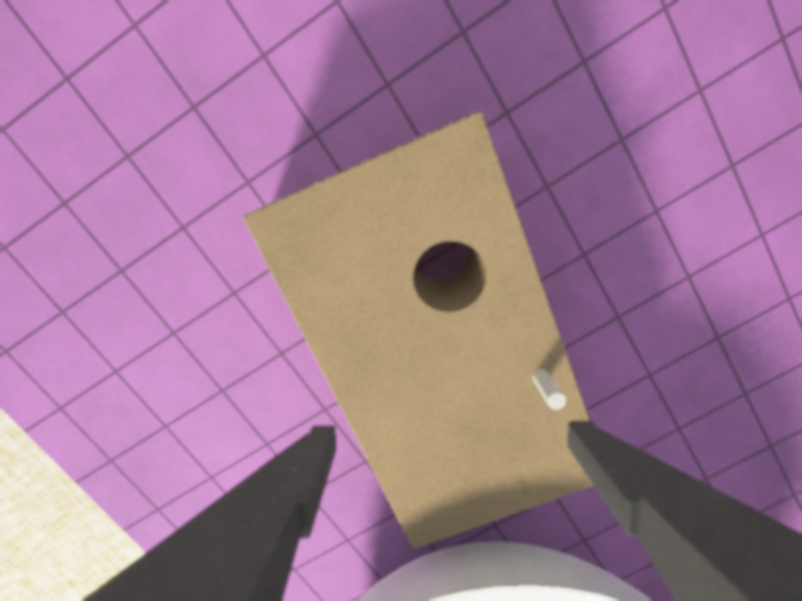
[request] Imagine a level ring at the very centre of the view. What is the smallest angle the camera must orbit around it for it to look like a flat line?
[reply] 73°
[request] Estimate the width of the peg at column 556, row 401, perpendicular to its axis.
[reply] 0.6 centimeters
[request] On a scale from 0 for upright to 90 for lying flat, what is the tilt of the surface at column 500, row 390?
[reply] 90°
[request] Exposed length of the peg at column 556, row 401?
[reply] 2.0 centimeters
